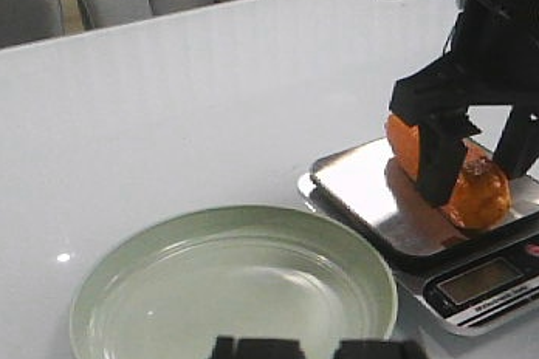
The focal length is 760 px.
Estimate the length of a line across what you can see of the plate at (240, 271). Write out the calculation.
Real span ≈ 19.6 cm
Opposite edges: (71, 329), (395, 288)
Span in the image = √((395 − 71)² + (329 − 288)²) = 327 px
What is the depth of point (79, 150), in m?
0.674
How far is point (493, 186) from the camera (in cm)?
48.5
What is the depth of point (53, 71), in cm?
80.9
